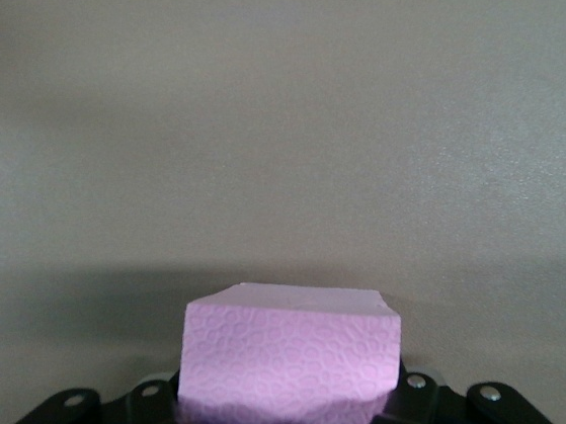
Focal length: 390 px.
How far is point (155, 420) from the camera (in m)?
0.092
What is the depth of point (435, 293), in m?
0.167
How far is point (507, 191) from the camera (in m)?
0.167
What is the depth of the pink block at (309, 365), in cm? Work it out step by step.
Real size ≈ 5.8 cm
Edges: (182, 361), (398, 368)
Size in pixels = sqrt((398 - 182)^2 + (368 - 361)^2) = 216 px
Depth = focal length * real size / size in pixels = 390 * 5.8 / 216 = 10.5 cm
